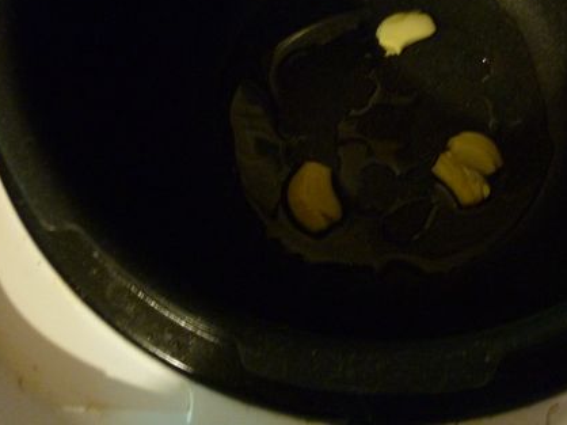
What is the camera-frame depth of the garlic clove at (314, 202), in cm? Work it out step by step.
Edge pixels: (314, 161), (314, 233)
Actual size across the view ≈ 3.2 cm
Size in the image = 233 − 161 = 72 px
Focal length ≈ 840 px
Distance from the camera = focal length × actual size / size in the image = 840 × 3.2 / 72 = 37.3 cm
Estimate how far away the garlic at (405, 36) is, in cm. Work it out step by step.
Edge pixels: (378, 45), (430, 16)
Actual size across the view ≈ 2.8 cm
Size in the image = √((430 − 378)² + (45 − 16)²) = 60 px
Distance from the camera = focal length × actual size / size in the image = 840 × 2.8 / 60 = 39.2 cm
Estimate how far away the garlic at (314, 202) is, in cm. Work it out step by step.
Edge pixels: (314, 161), (314, 233)
Actual size across the view ≈ 3.2 cm
Size in the image = 233 − 161 = 72 px
Distance from the camera = focal length × actual size / size in the image = 840 × 3.2 / 72 = 37.3 cm
